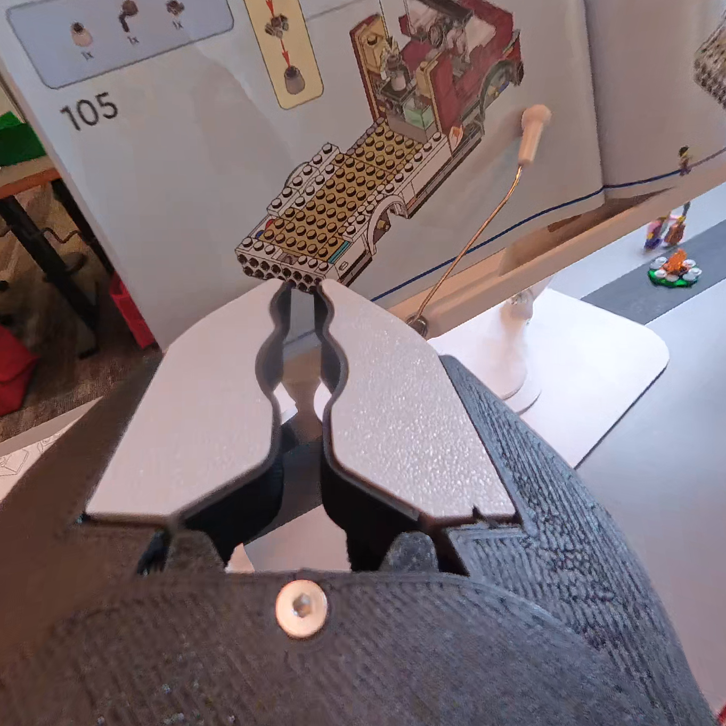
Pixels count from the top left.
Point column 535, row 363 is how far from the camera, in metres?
I'd say 0.343 m.
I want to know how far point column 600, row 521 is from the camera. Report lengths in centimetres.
I'd say 7.3 cm.
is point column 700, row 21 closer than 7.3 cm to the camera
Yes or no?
No
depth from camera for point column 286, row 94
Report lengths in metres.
I'd estimate 0.120 m.
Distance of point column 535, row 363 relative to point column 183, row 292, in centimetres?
It comes to 28.2 cm.
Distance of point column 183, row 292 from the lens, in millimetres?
About 128 mm from the camera.
